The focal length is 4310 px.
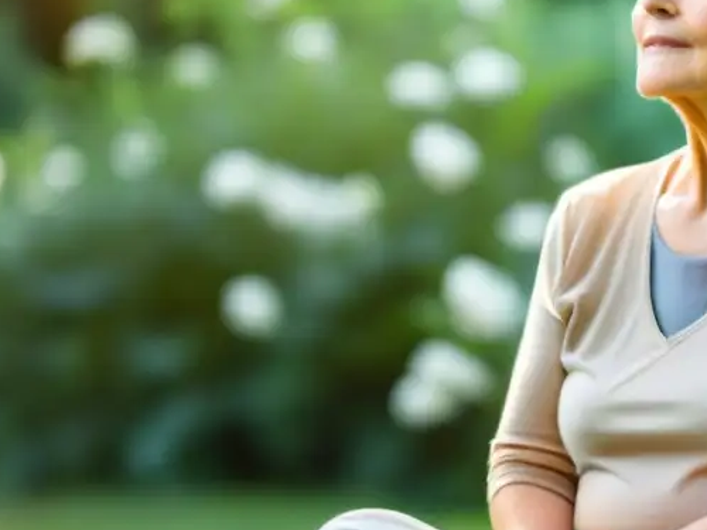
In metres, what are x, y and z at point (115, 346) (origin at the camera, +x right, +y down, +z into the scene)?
(-0.66, 0.23, 12.03)

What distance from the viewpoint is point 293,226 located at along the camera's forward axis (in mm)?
11789

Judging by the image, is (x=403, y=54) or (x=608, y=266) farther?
(x=403, y=54)

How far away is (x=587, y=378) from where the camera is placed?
5.75 m

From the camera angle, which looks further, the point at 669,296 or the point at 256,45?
the point at 256,45

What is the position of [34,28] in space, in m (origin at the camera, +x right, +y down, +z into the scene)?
(-1.70, -1.26, 23.04)

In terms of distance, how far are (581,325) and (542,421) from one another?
15cm

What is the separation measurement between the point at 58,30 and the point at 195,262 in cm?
1090

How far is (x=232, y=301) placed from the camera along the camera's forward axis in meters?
11.6

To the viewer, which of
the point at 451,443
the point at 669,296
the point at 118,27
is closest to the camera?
the point at 669,296

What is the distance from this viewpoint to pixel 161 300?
39.6 feet

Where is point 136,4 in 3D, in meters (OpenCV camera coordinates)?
(-1.10, -1.32, 21.82)

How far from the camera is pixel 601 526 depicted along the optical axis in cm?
565

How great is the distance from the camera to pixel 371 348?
11.7m

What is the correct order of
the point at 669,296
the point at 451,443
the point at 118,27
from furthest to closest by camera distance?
the point at 118,27 > the point at 451,443 > the point at 669,296

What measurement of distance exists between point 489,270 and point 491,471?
5.59 meters

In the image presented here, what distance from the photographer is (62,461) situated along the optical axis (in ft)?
40.2

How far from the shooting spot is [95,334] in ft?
39.6

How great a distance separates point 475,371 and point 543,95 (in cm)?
142

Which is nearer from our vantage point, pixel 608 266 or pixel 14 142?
pixel 608 266

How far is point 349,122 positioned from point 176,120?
70 cm

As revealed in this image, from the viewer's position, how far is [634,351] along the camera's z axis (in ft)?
18.6

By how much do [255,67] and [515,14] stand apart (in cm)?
80
